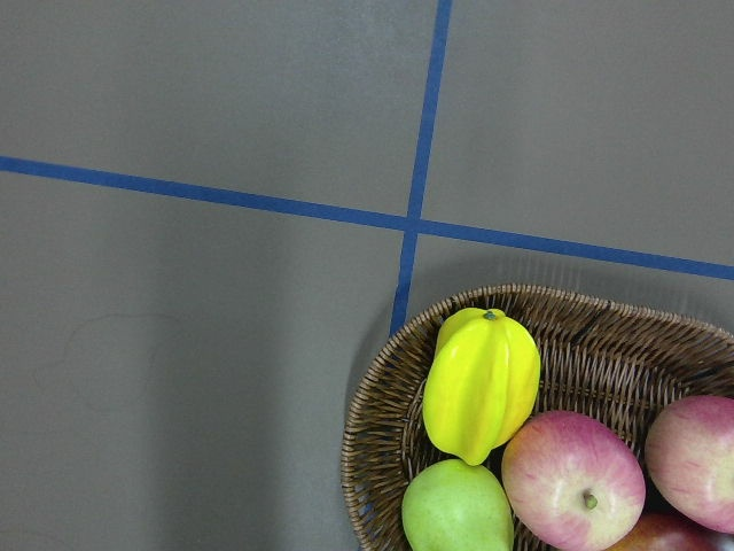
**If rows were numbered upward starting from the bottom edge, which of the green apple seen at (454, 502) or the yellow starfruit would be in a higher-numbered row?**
the yellow starfruit

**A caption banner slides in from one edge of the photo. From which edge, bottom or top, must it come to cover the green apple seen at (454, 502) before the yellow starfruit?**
bottom

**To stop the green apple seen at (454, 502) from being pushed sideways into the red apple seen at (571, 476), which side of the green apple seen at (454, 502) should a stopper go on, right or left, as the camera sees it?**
right

